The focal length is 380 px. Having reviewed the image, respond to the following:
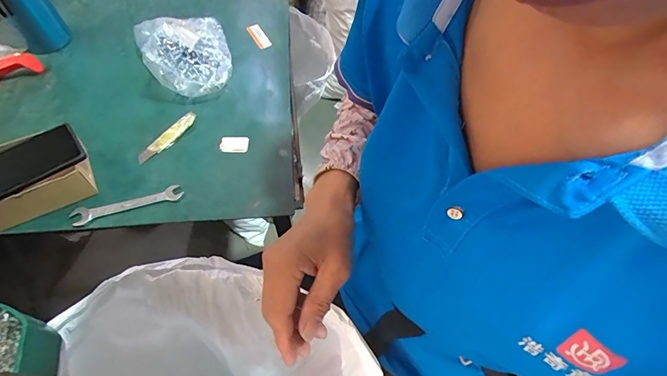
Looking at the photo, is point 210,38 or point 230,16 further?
point 230,16

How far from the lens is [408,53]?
0.20 metres

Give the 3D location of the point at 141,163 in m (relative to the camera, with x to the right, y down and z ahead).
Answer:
(-0.291, -0.038, 0.572)

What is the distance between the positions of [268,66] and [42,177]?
0.39 metres

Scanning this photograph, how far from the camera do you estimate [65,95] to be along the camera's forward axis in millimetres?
656

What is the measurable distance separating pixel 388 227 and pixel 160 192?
1.171ft

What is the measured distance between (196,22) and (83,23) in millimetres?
260

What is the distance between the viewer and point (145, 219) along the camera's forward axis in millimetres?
511

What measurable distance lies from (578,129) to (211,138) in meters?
0.53

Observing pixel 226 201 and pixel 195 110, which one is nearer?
pixel 226 201

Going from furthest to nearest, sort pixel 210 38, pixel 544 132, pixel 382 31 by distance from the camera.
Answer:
pixel 210 38 → pixel 382 31 → pixel 544 132

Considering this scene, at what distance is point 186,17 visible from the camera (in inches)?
29.09

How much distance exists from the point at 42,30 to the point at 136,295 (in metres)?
0.58

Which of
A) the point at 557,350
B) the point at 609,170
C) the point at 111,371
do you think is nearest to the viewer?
the point at 609,170

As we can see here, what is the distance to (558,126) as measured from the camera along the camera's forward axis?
0.534 ft

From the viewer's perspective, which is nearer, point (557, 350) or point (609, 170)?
point (609, 170)

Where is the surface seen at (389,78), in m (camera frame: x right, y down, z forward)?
(0.044, -0.086, 0.297)

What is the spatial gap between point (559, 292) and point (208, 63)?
66.1 centimetres

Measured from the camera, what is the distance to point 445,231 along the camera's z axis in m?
0.25

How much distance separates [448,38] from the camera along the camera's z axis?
20.1 cm

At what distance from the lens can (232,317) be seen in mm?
456

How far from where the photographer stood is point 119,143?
58.8 centimetres

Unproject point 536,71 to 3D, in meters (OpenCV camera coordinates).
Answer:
(0.089, -0.051, 0.165)
